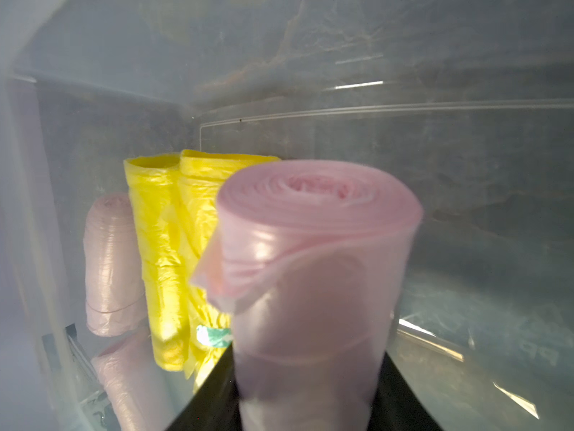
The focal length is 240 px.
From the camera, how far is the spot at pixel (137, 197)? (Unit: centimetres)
Around 14.2 cm.
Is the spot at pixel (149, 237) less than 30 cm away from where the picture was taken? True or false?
True.
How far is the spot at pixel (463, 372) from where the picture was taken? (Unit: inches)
Around 4.1 in.
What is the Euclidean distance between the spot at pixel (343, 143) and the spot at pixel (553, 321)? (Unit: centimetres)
Around 10.3 cm.
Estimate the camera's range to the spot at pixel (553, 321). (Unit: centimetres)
Around 8.3 cm.
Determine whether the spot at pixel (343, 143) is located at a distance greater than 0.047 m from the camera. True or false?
True.
